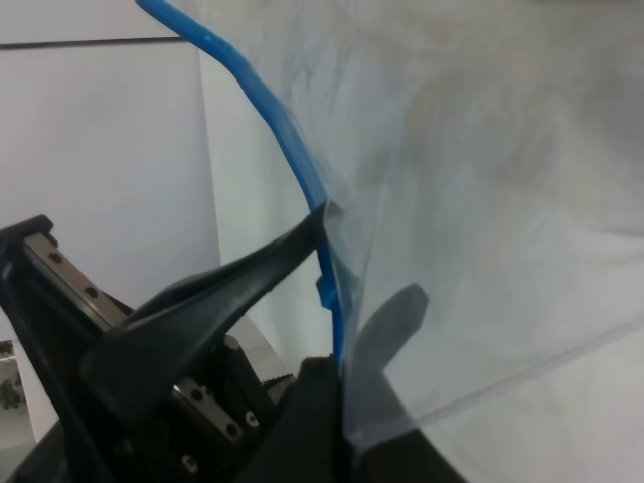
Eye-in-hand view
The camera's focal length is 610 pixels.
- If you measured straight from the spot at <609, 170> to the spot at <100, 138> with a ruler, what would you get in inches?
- 26.9 inches.
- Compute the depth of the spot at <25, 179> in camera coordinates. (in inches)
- 30.7 inches.
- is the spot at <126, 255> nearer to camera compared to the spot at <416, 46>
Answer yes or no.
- No.
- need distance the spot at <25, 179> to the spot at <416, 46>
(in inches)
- 24.1 inches.
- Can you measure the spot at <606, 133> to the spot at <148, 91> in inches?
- 25.8 inches.
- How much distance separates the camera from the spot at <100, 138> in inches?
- 31.1 inches.
